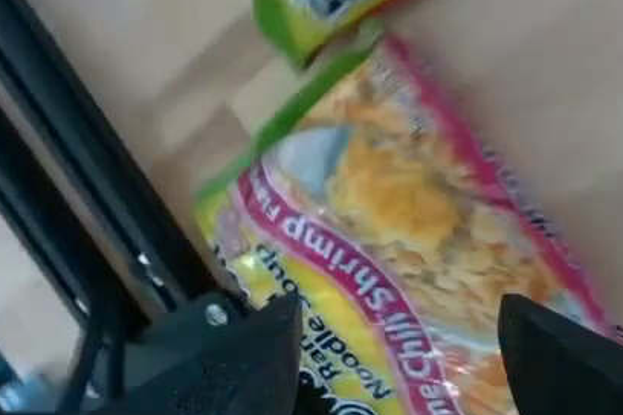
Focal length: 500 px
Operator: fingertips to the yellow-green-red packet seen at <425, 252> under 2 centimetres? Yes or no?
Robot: No.
